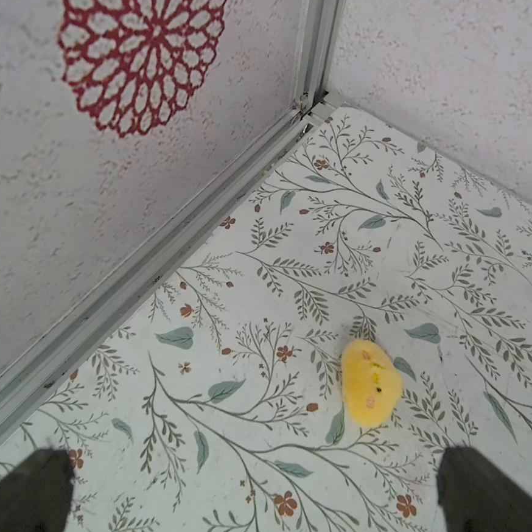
From this view, does the small yellow toy appear narrower than 2 cm? Answer in JSON. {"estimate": false}
Should the small yellow toy be slid right or left to be centred horizontally, assuming the camera doesn't move? Answer in JSON. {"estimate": "left"}
